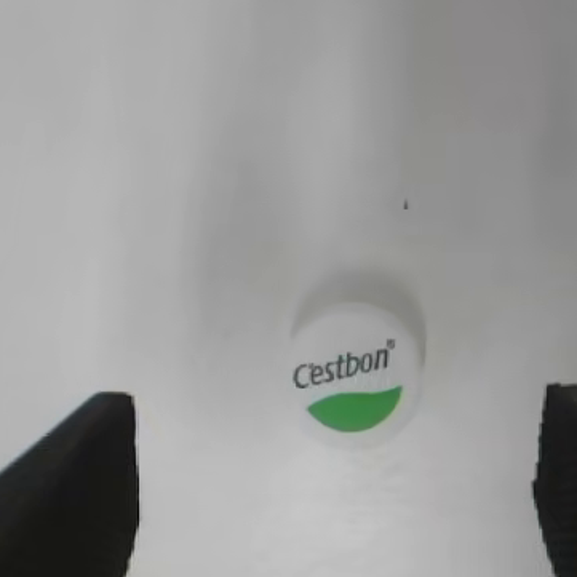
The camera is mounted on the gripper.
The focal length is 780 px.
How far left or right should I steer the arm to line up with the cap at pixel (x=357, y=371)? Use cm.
0.5 right

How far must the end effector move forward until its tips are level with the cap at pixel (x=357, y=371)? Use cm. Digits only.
4.6

